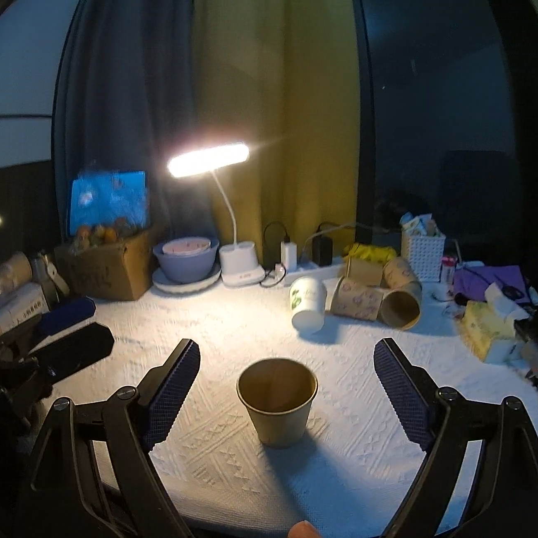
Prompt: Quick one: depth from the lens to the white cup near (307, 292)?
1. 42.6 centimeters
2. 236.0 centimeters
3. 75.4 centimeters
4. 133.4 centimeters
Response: 1

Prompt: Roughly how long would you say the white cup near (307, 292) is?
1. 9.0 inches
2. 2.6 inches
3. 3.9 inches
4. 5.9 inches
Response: 3

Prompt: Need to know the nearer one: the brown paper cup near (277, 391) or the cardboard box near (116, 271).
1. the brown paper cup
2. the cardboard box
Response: 1

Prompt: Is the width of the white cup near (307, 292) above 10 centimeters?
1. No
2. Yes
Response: 1

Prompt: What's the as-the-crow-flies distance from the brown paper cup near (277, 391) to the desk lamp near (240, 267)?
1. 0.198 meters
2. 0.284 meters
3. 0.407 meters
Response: 3

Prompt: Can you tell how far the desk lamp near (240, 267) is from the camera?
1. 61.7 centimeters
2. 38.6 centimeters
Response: 1

